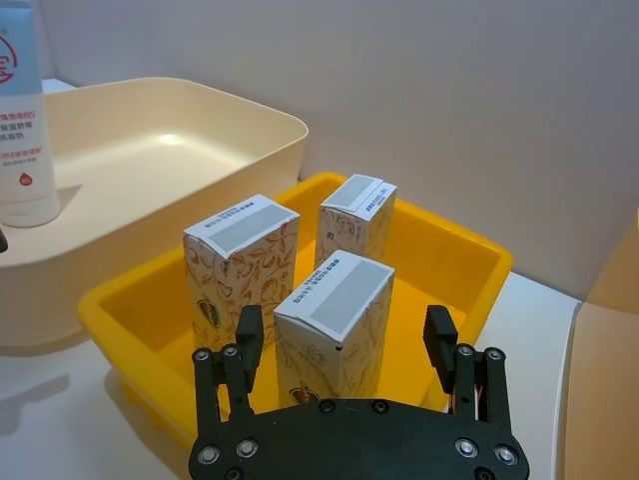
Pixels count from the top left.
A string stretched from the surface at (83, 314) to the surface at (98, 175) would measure 29.4 cm.
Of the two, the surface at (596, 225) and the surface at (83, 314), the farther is the surface at (596, 225).
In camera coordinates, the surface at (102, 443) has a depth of 21.5 cm.
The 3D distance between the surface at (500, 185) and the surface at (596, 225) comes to 8.9 cm.
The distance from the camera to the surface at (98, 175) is 43.6 cm.
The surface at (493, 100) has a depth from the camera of 34.8 cm.
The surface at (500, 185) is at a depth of 37.7 cm.
